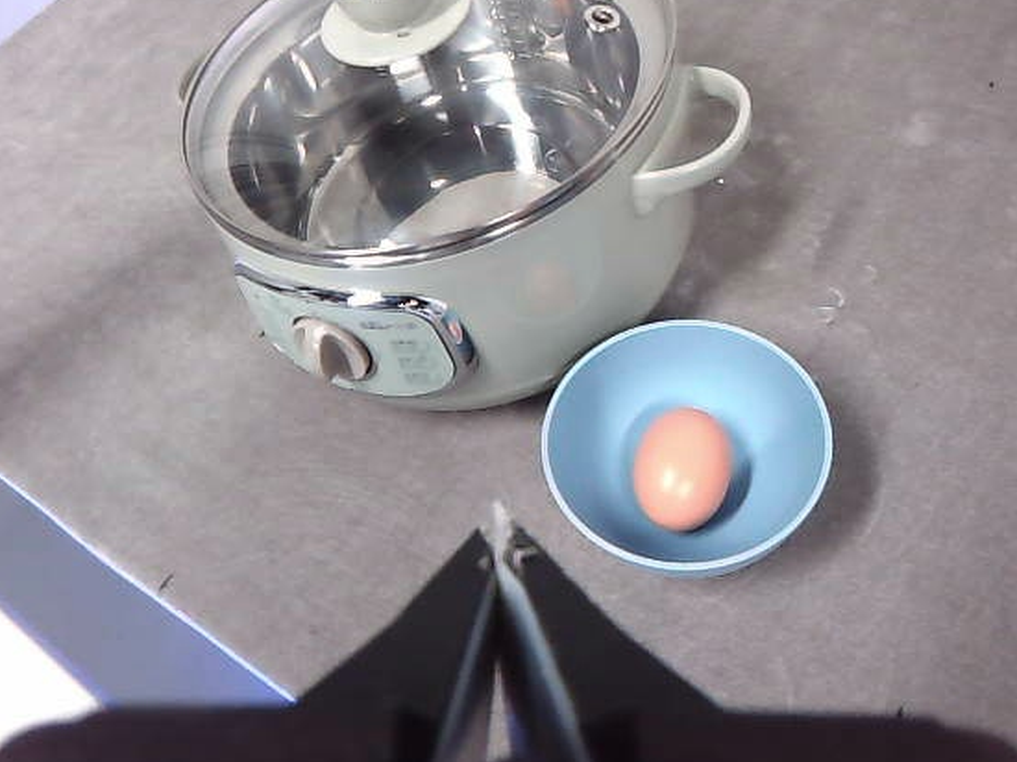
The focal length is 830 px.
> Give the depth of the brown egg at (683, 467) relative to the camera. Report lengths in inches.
Approx. 14.5 in
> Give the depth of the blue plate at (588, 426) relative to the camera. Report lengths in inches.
Approx. 15.5 in
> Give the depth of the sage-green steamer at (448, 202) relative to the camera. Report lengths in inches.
Approx. 20.4 in
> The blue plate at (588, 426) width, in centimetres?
Approx. 12.0 cm
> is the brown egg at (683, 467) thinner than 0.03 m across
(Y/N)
N
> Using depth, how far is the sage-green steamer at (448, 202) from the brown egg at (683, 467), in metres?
Approx. 0.241 m
